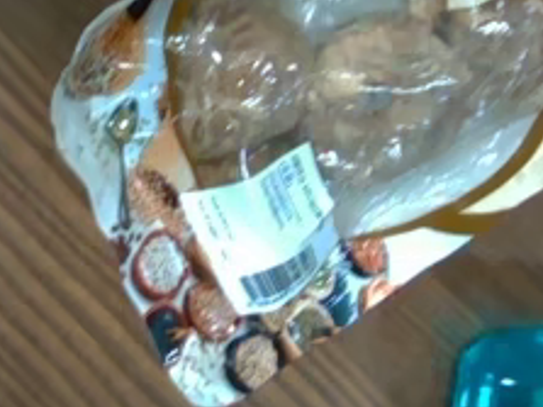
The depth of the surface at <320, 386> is 265 millimeters.
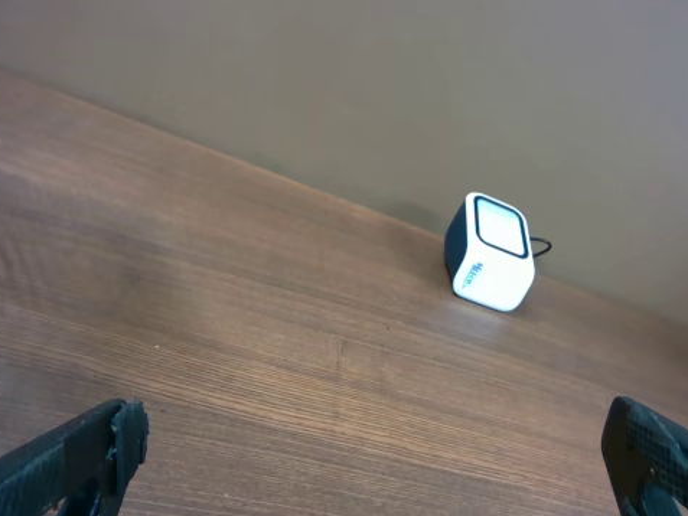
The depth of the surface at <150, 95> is 592 millimeters.
